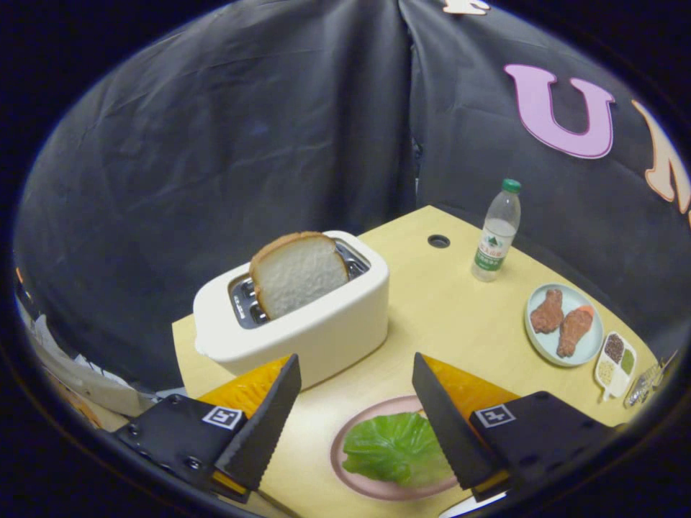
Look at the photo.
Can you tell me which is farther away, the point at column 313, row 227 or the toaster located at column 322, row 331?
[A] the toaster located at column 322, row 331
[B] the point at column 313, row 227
[B] the point at column 313, row 227
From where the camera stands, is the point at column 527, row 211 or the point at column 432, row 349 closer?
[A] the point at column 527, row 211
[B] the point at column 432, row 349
[B] the point at column 432, row 349
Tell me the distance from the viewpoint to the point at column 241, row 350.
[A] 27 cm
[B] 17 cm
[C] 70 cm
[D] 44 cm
[B] 17 cm
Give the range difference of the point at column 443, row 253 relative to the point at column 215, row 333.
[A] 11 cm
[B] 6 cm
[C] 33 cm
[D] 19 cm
[C] 33 cm
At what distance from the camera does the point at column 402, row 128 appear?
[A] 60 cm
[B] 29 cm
[A] 60 cm
